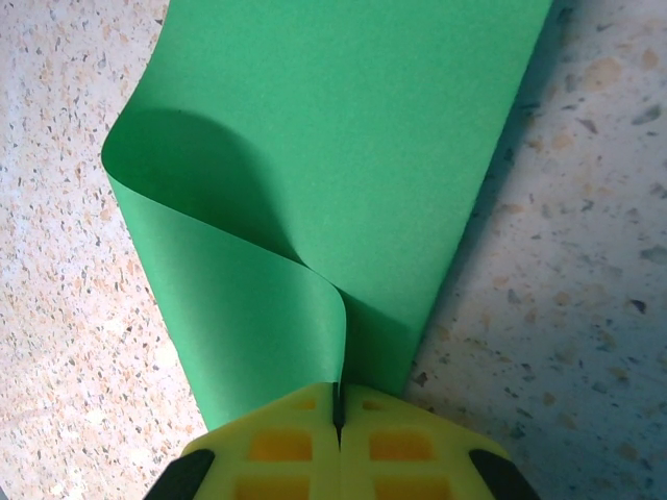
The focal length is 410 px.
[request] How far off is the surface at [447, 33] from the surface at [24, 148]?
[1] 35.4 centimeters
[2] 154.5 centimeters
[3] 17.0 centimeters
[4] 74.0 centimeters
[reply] [3]
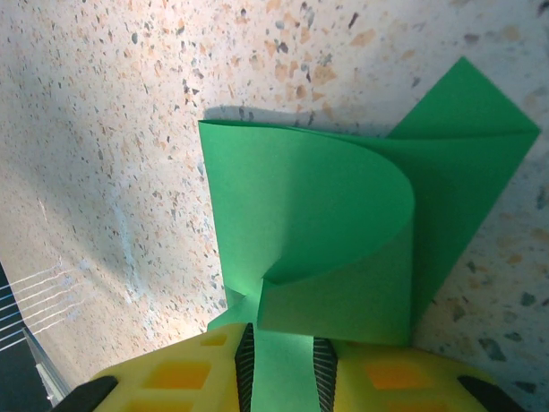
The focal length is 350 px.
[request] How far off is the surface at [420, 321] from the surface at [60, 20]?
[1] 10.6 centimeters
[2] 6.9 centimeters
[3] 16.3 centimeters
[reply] [3]
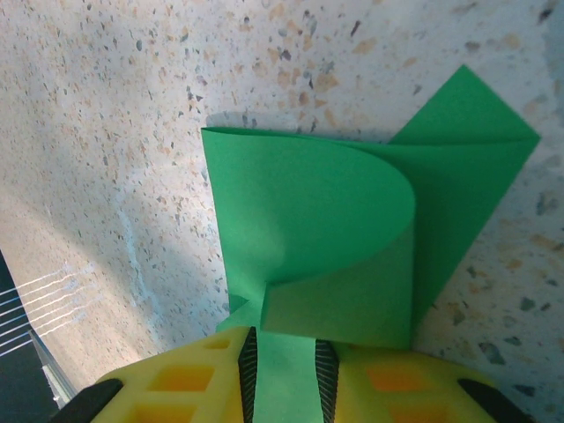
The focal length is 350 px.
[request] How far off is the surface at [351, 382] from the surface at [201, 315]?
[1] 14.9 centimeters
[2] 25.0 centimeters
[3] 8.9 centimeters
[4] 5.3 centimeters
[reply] [3]
